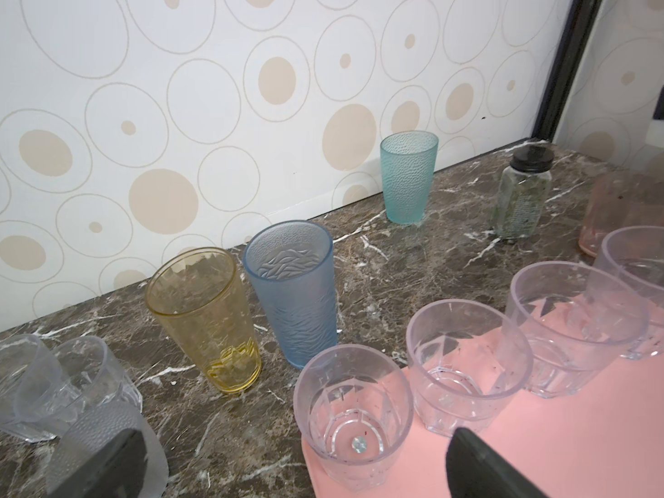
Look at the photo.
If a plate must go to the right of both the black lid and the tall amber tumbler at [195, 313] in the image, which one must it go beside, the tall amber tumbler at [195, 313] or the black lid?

the black lid

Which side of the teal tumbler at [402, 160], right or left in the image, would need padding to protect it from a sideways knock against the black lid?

right

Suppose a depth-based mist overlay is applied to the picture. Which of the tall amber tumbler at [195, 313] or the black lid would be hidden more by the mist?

the black lid

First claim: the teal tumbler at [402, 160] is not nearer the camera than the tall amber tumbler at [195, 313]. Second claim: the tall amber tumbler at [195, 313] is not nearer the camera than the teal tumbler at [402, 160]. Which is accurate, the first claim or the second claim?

the first claim

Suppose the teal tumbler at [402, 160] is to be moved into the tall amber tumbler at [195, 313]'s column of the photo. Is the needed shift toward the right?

no

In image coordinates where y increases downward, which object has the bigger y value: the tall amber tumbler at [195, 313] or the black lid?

the tall amber tumbler

